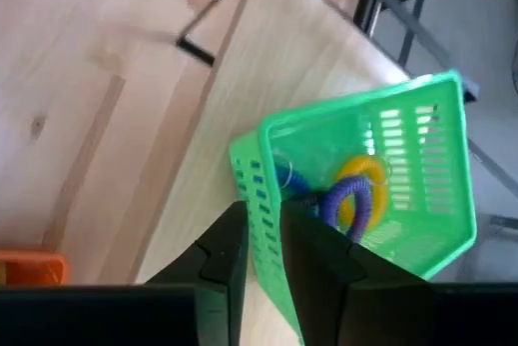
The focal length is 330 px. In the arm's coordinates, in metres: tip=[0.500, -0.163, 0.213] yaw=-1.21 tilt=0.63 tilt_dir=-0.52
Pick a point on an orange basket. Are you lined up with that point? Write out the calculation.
Orange basket: at (36, 269)
Spot straight below the gripper: (191, 203)
Gap right in the image ≈ -0.077 m
Gap up in the image ≈ -0.054 m
Image right, in the arm's axes = (cos(yaw), sin(yaw)) = (cos(-1.21), sin(-1.21)) = (0.353, -0.936)
Image up, in the arm's axes = (-sin(yaw), cos(yaw)) = (0.936, 0.353)
Move = gap right × image right + gap up × image up = -0.077 × (0.353, -0.936) + (-0.054) × (0.936, 0.353) = (-0.078, 0.053) m
Goal = tip + move = (0.500, -0.163) + (-0.078, 0.053) = (0.422, -0.110) m
Length of the move = √((-0.078)² + 0.053²) = 0.094 m
Lined up (within 0.02 m)? 0.094 ≥ 0.02, so no
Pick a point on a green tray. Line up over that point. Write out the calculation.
Green tray: at (397, 122)
Spot straight below the gripper: (191, 203)
Gap right in the image ≈ 0.143 m
Gap up in the image ≈ 0.052 m
Image right, in the arm's axes = (cos(yaw), sin(yaw)) = (cos(-1.21), sin(-1.21)) = (0.353, -0.936)
Image up, in the arm's axes = (-sin(yaw), cos(yaw)) = (0.936, 0.353)
Move = gap right × image right + gap up × image up = 0.143 × (0.353, -0.936) + 0.052 × (0.936, 0.353) = (0.099, -0.115) m
Goal = tip + move = (0.500, -0.163) + (0.099, -0.115) = (0.599, -0.278) m
Length of the move = √(0.099² + (-0.115)²) = 0.152 m
Already lined up (within 0.02 m)? 0.152 ≥ 0.02, so no
